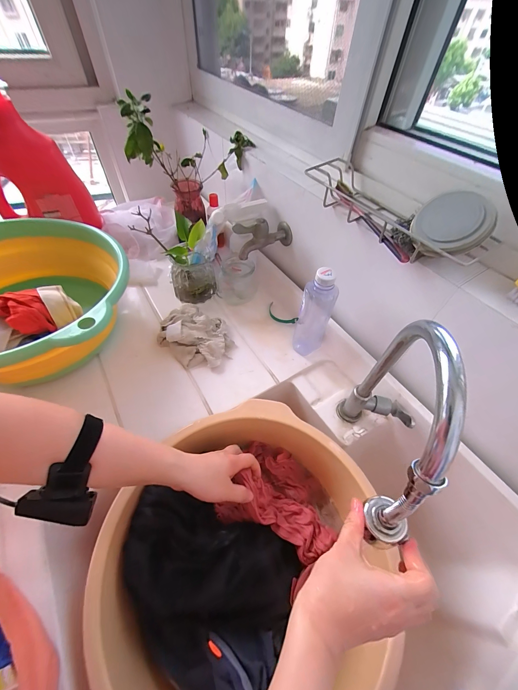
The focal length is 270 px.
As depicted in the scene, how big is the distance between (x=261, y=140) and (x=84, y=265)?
0.501 metres

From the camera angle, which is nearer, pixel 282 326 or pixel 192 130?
pixel 282 326

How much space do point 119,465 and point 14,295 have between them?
364mm

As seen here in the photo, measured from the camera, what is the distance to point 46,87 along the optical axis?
2.396 ft

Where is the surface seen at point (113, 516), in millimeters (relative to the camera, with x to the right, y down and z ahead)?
(-192, 226, 357)

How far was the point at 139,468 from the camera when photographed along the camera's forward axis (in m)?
0.310

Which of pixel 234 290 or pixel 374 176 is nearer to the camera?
pixel 374 176

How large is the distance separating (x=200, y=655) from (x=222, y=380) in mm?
358

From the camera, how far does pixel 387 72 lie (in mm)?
388

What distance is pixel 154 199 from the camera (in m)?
0.826

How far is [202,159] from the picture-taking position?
69.0cm

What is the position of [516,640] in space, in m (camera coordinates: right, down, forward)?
(0.302, 0.346, 0.316)

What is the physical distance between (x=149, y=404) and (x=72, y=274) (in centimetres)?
34.4

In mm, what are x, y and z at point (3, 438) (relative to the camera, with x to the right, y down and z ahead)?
(-236, 86, 251)

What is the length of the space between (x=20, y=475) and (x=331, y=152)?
61.7cm

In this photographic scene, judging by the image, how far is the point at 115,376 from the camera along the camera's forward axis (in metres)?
0.520

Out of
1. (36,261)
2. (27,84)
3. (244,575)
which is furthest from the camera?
(27,84)

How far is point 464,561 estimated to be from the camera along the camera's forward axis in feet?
1.460

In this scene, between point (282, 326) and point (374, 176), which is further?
point (282, 326)

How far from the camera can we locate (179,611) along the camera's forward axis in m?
0.316

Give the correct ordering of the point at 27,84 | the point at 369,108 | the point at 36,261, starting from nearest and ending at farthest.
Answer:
the point at 369,108 → the point at 36,261 → the point at 27,84

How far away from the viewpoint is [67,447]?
0.277 m

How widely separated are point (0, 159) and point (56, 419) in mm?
586
